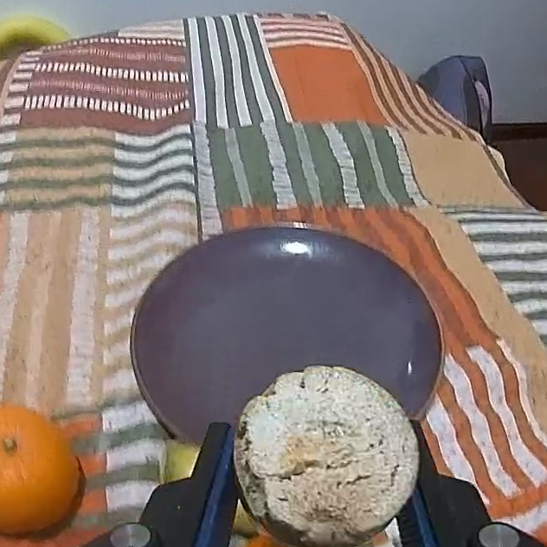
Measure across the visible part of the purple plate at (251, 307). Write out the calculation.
True size ≈ 19.4 cm
Opposite edges: (131, 346), (433, 311)
Size in pixels = √((433 - 131)² + (346 - 311)²) = 304 px
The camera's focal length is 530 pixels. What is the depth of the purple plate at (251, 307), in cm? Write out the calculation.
Distance = focal length · true size / size in pixels = 530 · 19.4 / 304 = 33.8 cm
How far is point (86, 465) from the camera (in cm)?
25.8
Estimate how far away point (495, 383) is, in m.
0.32
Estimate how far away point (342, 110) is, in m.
0.55
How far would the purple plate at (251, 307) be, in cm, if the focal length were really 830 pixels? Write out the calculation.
Distance = focal length · true size / size in pixels = 830 · 19.4 / 304 = 53.0 cm
